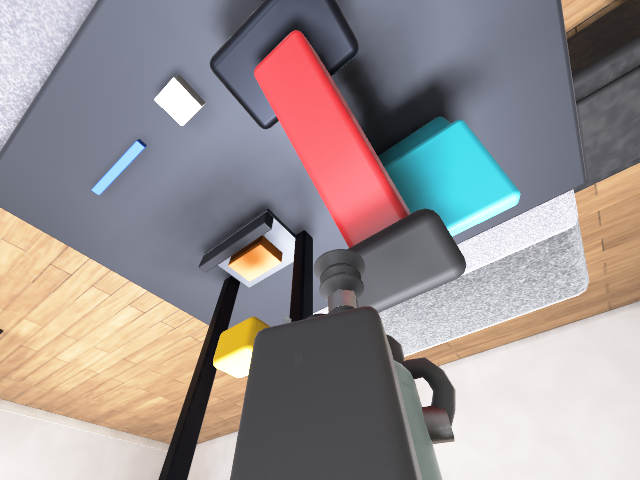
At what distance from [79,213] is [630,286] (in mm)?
3107

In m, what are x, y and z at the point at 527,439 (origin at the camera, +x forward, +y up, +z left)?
(2.018, -1.452, -1.510)

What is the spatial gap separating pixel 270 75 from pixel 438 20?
9.60 inches

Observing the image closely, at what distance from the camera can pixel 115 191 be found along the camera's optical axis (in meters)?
0.486

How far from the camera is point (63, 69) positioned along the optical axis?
1.216 feet

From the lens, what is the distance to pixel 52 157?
446 mm

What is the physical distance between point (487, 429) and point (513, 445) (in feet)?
0.588

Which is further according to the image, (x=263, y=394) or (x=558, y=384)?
(x=558, y=384)

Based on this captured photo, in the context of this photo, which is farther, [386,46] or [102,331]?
[102,331]

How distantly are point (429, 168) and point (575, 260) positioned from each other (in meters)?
0.730

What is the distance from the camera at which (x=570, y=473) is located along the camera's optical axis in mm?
1802

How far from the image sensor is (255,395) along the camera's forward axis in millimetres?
57

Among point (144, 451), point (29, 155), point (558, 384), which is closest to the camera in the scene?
point (29, 155)

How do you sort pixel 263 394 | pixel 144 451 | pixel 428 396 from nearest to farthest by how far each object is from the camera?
pixel 263 394, pixel 428 396, pixel 144 451

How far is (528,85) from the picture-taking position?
39.5 cm

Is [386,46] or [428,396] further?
[428,396]

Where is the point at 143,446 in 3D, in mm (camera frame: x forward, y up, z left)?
(3750, -2793, 2387)

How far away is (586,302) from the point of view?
211.7cm

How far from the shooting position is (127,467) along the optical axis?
3.515 metres

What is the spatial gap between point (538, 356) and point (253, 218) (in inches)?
109.69

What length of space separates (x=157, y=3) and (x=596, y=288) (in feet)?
9.335

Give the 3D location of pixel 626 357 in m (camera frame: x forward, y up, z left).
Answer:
(1.973, -0.836, -2.181)

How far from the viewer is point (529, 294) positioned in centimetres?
84.7
